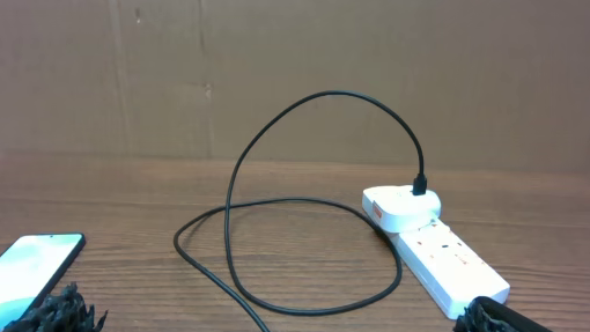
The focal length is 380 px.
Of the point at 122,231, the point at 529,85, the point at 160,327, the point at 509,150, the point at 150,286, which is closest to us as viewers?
the point at 160,327

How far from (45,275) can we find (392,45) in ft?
1.711

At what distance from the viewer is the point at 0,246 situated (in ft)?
1.343

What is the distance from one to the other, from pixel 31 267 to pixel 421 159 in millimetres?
410

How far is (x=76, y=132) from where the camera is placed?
2.119 feet

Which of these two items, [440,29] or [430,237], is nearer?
[430,237]

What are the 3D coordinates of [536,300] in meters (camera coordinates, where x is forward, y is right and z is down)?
(0.347, 0.223, 0.124)

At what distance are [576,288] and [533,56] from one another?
342 mm

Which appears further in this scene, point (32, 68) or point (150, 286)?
point (32, 68)

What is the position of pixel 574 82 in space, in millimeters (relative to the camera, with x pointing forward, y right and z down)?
(560, 409, -122)

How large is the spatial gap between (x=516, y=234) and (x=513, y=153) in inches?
8.26

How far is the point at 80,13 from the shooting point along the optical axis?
0.569 meters

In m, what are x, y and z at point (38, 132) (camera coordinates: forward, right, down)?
(0.651, -0.454, -0.059)

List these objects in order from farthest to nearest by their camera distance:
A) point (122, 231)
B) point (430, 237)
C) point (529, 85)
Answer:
point (529, 85)
point (122, 231)
point (430, 237)

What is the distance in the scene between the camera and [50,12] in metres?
0.571

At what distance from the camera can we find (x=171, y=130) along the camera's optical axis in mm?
633

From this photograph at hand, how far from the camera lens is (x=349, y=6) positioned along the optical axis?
1.778 feet

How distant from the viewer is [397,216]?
0.395m

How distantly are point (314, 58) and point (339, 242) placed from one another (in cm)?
29.0

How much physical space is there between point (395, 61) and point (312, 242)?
0.307 meters

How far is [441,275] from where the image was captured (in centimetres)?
34.2

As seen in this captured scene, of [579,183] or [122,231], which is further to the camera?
[579,183]

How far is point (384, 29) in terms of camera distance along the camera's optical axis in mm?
551
